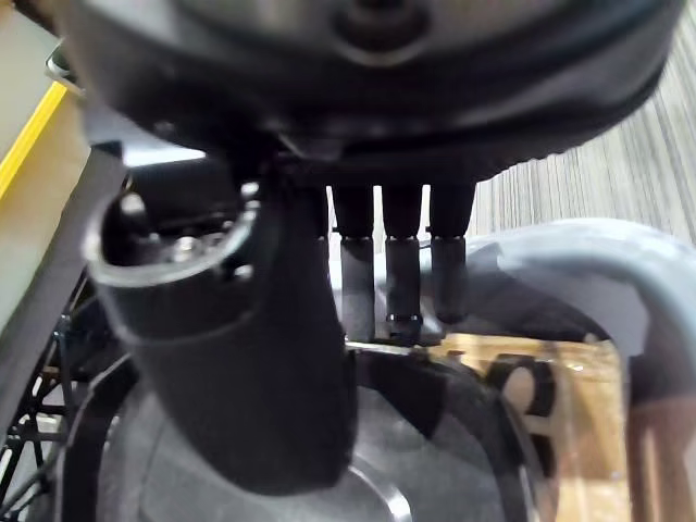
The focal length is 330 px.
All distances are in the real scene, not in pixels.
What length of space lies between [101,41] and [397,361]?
130 mm

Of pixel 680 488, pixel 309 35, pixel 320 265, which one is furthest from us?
pixel 680 488

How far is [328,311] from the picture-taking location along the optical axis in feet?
0.209

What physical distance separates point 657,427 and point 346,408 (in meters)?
0.118

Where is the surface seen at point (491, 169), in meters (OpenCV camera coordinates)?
(0.027, -0.020, 0.066)

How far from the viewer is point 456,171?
6.6 centimetres

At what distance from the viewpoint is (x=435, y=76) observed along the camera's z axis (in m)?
0.044

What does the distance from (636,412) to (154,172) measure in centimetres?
16.2

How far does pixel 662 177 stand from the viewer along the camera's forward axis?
1.865ft

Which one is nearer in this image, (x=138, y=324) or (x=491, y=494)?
(x=138, y=324)

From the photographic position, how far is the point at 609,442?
0.115 metres

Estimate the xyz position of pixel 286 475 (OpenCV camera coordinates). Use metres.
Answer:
(-0.014, 0.041, 0.064)

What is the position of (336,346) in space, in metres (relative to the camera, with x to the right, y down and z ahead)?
(-0.004, 0.016, 0.066)

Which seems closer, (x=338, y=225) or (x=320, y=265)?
(x=320, y=265)

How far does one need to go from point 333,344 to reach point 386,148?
1.49 inches

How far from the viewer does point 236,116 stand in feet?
0.158

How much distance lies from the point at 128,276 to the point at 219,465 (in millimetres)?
39

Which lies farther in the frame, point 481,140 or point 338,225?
point 338,225

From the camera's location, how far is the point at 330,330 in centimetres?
6.4

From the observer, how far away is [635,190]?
58.8 centimetres

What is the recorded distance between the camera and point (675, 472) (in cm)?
10.5

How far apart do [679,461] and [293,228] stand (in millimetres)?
148

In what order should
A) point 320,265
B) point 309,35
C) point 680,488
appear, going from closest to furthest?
1. point 309,35
2. point 320,265
3. point 680,488
